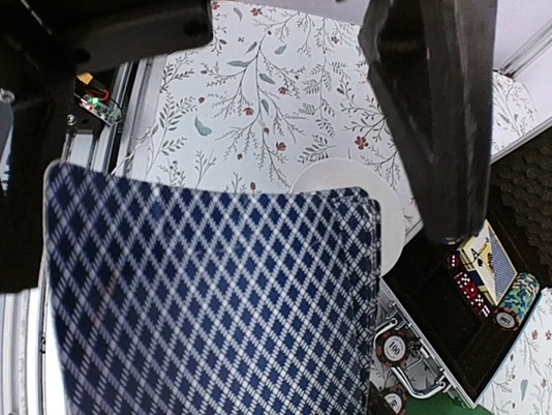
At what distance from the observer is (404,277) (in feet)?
1.157

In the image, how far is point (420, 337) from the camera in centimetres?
31.9

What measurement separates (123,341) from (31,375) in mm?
316

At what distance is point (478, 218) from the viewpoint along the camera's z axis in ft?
0.186

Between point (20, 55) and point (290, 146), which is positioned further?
point (290, 146)

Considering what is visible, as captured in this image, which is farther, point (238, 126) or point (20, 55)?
point (238, 126)

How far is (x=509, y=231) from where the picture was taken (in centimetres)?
38.8

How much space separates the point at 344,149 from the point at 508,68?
1.797 feet

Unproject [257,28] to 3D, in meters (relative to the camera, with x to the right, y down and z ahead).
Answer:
(-0.026, -0.251, 0.452)

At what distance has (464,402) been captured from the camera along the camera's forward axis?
0.310m

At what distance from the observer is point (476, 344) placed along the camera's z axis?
354mm

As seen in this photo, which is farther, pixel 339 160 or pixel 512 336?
pixel 512 336

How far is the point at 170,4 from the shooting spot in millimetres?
88

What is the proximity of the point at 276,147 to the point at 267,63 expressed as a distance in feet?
0.415

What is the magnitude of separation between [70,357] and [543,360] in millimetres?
582

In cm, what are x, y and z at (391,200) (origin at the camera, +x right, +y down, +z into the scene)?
(11.2, -0.7, 33.0)

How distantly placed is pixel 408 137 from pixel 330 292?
0.039 metres

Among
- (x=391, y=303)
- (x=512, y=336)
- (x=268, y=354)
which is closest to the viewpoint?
(x=268, y=354)

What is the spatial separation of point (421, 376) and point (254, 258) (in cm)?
36.5

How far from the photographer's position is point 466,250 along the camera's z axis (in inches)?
14.59

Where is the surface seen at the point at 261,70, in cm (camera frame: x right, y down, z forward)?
(-1.9, -17.3, 42.5)

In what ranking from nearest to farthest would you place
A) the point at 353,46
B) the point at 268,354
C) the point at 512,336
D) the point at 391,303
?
1. the point at 268,354
2. the point at 391,303
3. the point at 512,336
4. the point at 353,46

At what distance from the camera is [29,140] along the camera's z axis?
0.075 m
